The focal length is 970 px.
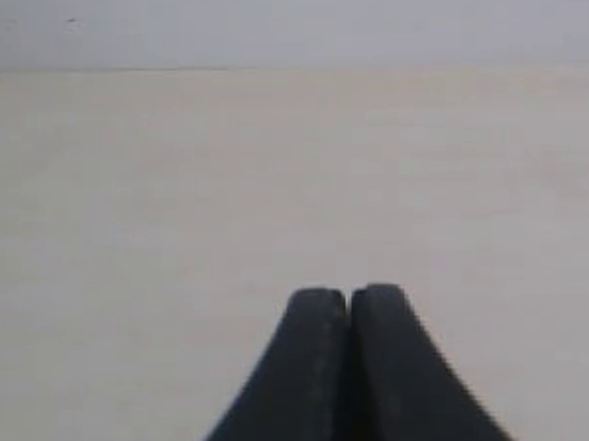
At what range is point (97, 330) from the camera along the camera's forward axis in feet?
1.738

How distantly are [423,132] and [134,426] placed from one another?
0.895ft

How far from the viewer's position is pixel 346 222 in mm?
584

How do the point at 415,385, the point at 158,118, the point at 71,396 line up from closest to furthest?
1. the point at 415,385
2. the point at 71,396
3. the point at 158,118

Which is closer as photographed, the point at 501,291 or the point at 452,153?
the point at 501,291

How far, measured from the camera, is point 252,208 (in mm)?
593

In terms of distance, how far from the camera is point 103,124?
0.650 meters

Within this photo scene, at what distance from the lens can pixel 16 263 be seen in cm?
56.3

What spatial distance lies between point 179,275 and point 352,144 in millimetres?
152

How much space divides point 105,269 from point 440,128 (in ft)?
0.785

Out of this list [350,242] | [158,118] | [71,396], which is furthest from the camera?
[158,118]

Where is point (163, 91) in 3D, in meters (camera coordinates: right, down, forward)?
(-0.092, -0.090, 0.676)

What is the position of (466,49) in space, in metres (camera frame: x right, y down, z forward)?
(0.125, -0.123, 0.688)

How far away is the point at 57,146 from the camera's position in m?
0.634

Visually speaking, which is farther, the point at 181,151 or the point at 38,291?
the point at 181,151

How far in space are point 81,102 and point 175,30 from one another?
81mm

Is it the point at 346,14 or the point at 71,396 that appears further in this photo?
the point at 346,14

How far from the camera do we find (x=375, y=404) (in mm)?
92

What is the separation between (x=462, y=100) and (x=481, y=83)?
0.088 feet

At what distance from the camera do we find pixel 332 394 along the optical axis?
93mm

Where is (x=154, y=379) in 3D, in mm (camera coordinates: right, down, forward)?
(-70, 79, 508)

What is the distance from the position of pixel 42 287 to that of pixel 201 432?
13.1 centimetres

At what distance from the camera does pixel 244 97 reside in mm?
670
